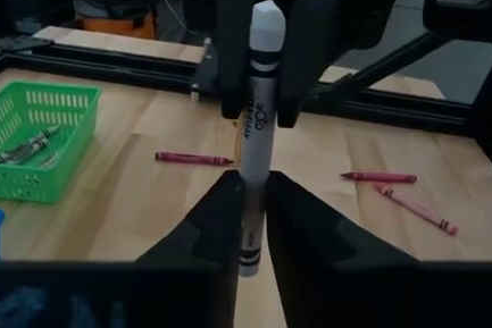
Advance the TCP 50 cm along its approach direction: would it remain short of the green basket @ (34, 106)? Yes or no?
no
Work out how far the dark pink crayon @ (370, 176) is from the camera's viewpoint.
43.5 cm
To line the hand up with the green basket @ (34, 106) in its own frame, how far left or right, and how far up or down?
left by 24.5 cm / down by 7.4 cm
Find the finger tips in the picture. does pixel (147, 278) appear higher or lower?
lower
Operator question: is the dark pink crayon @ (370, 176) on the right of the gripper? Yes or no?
yes
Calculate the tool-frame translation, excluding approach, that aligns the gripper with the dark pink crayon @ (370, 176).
right by 16.1 cm / down by 14.9 cm
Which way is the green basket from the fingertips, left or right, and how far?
left by 24.5 cm
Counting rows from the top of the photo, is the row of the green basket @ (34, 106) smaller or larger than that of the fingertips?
smaller
